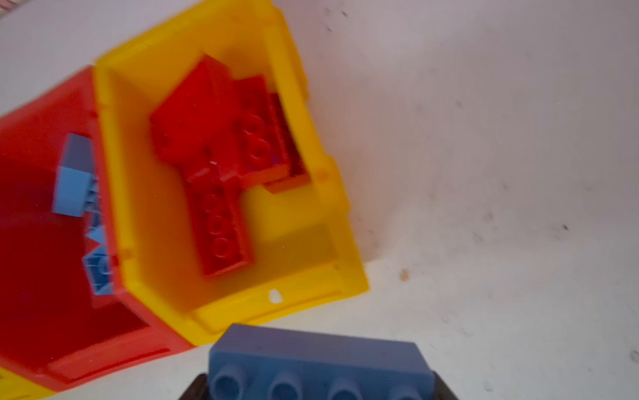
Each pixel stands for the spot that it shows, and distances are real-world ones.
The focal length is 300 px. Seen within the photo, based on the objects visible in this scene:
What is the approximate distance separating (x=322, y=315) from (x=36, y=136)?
0.242 metres

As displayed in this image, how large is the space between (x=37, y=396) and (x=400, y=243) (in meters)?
0.286

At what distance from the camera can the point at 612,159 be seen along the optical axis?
18.9cm

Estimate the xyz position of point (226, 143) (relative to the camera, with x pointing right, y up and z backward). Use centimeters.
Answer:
(-6.4, 3.5, -20.3)

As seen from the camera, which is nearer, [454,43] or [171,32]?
[171,32]

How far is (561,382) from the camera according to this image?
0.171m

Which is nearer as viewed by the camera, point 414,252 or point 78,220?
point 414,252

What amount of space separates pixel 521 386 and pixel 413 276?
82 millimetres

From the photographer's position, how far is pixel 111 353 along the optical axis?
19.2 centimetres

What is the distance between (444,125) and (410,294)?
11.2 cm

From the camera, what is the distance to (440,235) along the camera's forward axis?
0.201 metres

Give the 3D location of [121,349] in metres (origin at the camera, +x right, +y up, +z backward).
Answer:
(-0.133, -0.094, -0.190)

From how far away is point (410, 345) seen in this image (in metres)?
0.097

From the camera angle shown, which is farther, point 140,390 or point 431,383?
point 140,390

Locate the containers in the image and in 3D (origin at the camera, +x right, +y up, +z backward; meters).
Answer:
(281,309), at (-0.023, -0.063, -0.179)

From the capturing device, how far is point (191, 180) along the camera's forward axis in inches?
8.32

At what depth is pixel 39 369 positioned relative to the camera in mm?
192

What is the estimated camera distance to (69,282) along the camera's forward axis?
0.766 ft
